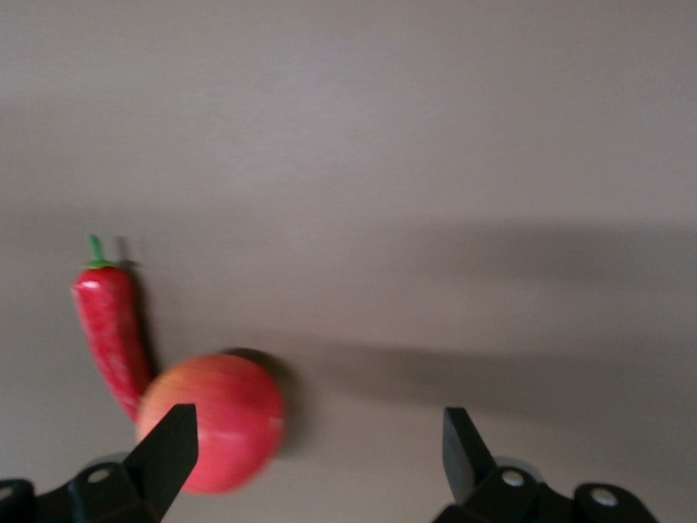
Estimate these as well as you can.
Suppose the apple gets flicked horizontally so it leaves the picture as soon as possible. Does it go left or right?
=> left
A card covers exactly one half of the image, left or right. Which half must it be if the chili at pixel (110, 328) is hidden?
=> left
Is it true that the chili at pixel (110, 328) is anywhere but the right half of the image?
=> yes
Using screen coordinates where y increases downward, is the dy needed to move a cursor from the apple to the chili at pixel (110, 328) negative or positive?
=> negative
